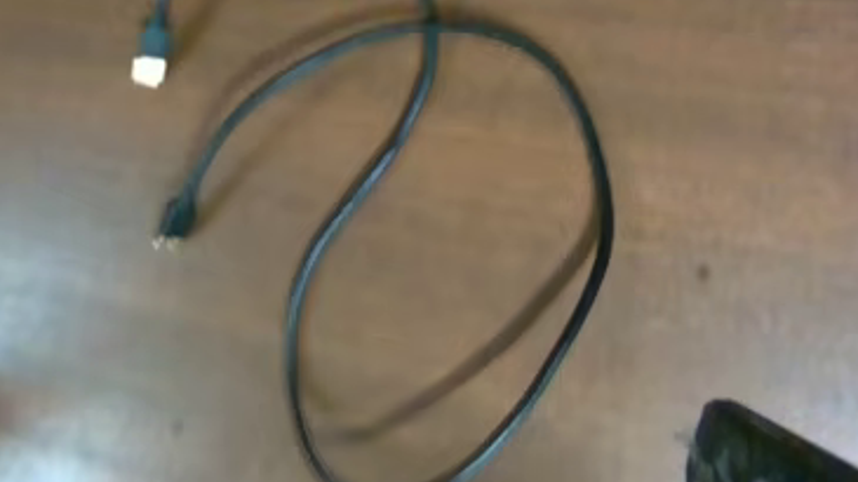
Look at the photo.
What forward advance puts the fingertips level with the small plug near column 149, row 69?
Answer:
About 29.0cm, forward only.
Which way should I jog the tool to line it up with the small plug near column 149, row 69, left or right?
Answer:
Left!
